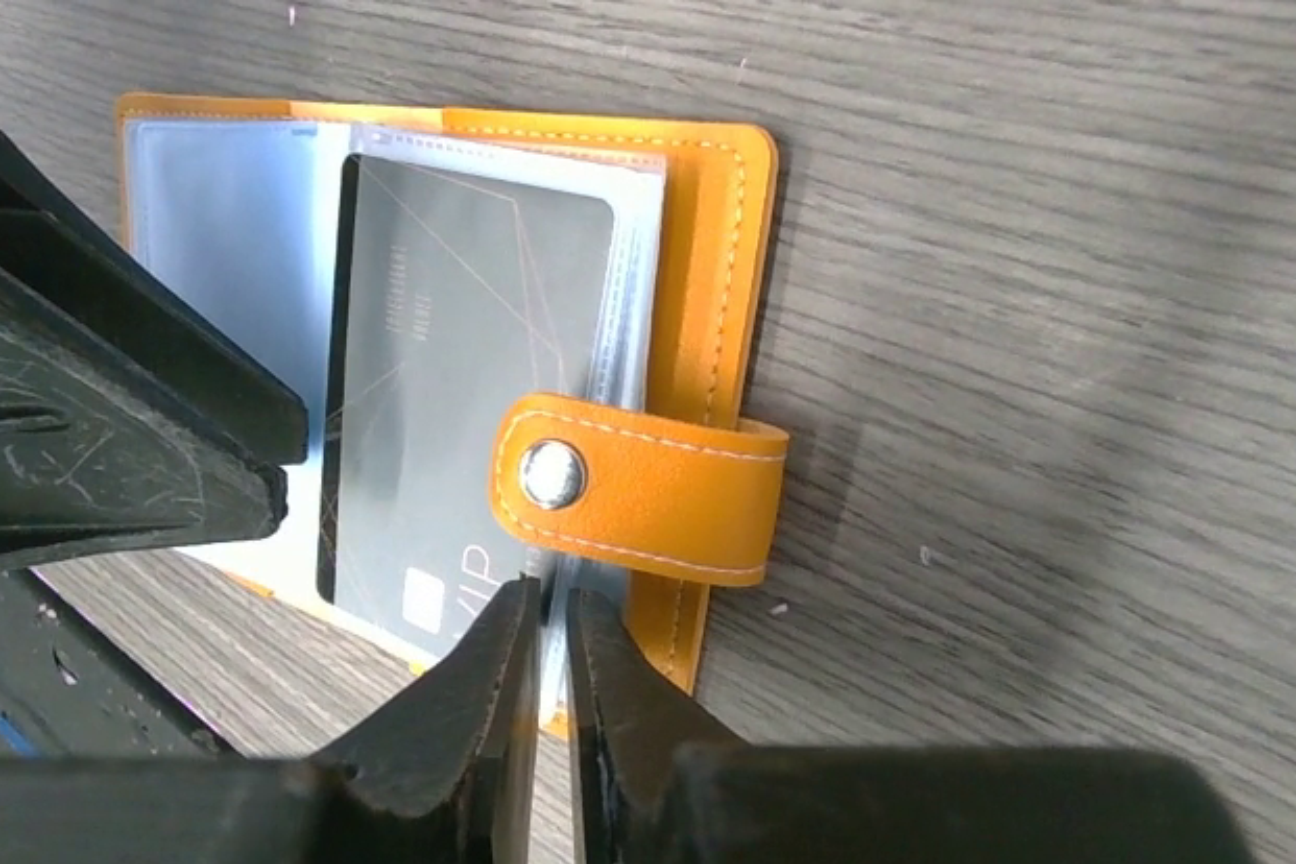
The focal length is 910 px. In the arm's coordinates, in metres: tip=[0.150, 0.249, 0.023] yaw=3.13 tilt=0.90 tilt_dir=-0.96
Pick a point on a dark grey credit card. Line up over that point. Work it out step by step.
Dark grey credit card: at (470, 251)
Going straight down, the gripper lands at: (584, 591)
Gap right in the picture: about -0.013 m
Gap up in the picture: about 0.058 m
Picture right, in the arm's axes = (cos(yaw), sin(yaw)) = (cos(3.13), sin(3.13)) = (-1.000, 0.012)
Picture up, in the arm's axes = (-sin(yaw), cos(yaw)) = (-0.012, -1.000)
Move = gap right * picture right + gap up * picture up = -0.013 * (-1.000, 0.012) + 0.058 * (-0.012, -1.000) = (0.012, -0.058) m
Target = tip + move = (0.150, 0.249) + (0.012, -0.058) = (0.162, 0.191) m
Length of the move = sqrt(0.012^2 + (-0.058)^2) = 0.059 m
Lined up to begin with (within 0.02 m)? 0.059 >= 0.02, so no
